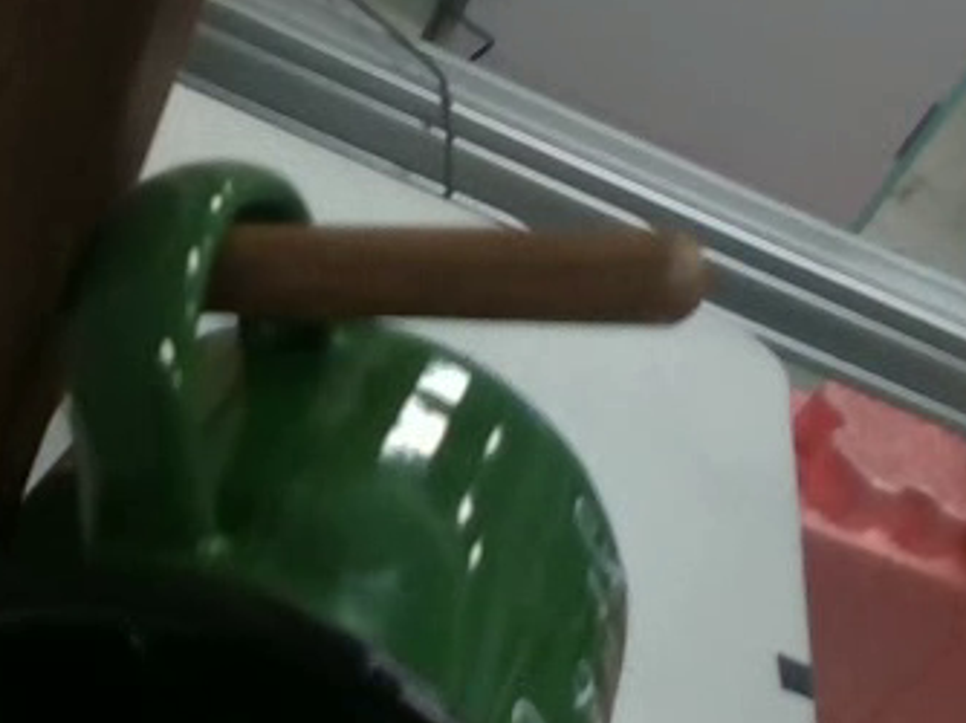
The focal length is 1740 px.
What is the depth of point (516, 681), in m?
0.180
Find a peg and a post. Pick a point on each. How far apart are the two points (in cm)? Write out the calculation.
Peg: at (467, 267), depth ~ 16.6 cm
Post: at (21, 151), depth ~ 17.0 cm
Difference in the image plane ~ 4.4 cm
Depth difference = 17.0 - 16.6 = 0.4 cm
Total distance = sqrt(difference in the image plane**2 + depth difference**2) = sqrt(4.4**2 + 0.4**2) = 4.4 cm
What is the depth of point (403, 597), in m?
0.174
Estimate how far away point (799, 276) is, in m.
1.028
